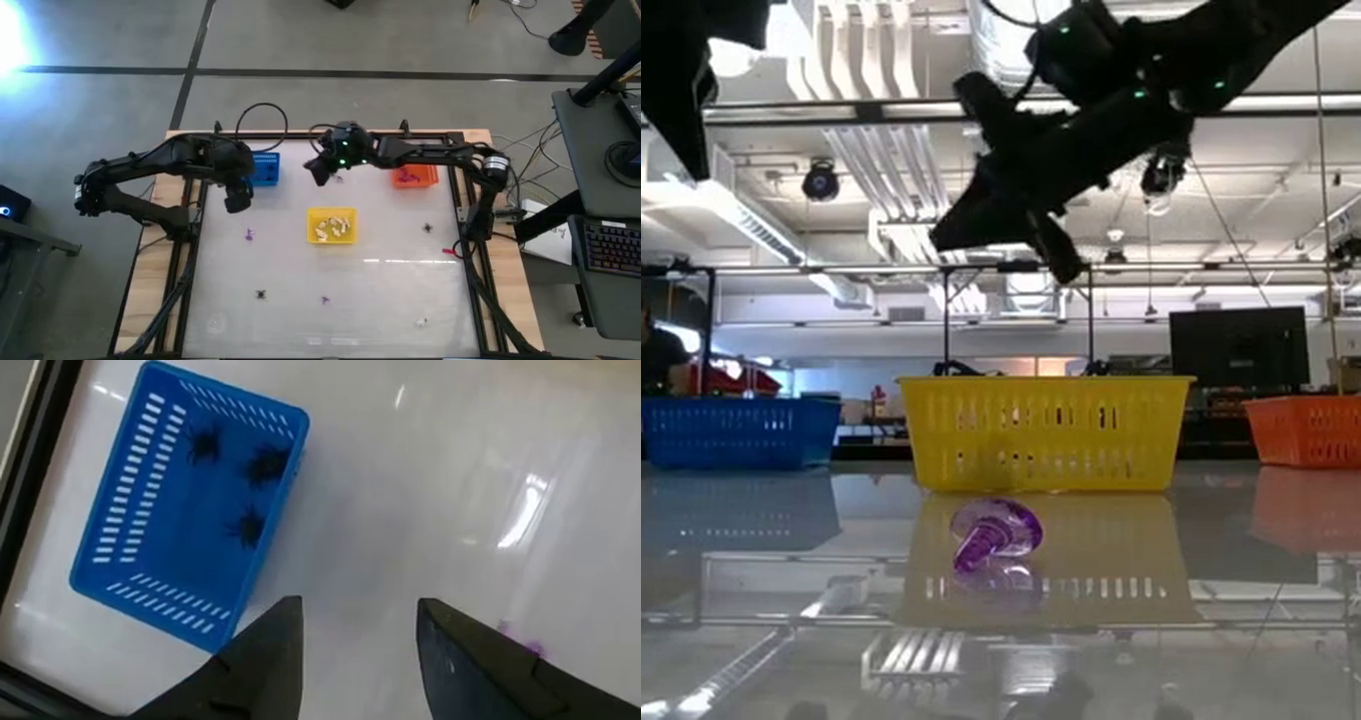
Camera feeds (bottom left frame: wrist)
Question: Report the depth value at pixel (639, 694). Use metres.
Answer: 0.292 m

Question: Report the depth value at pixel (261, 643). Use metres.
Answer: 0.080 m

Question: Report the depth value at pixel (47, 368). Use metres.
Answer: 0.354 m

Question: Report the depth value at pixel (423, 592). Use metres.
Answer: 0.315 m

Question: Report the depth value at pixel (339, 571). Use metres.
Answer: 0.325 m

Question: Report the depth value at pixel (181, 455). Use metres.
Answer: 0.337 m

